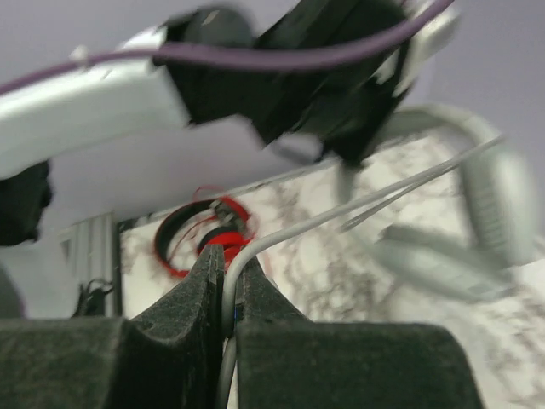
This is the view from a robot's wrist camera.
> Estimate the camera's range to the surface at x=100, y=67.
Approx. 25.9 centimetres.
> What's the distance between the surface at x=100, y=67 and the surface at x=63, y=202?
Approx. 58.9 centimetres.
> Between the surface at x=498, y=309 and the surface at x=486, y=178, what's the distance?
Approx. 34.0 centimetres.
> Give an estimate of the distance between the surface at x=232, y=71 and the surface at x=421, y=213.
Approx. 56.7 centimetres.
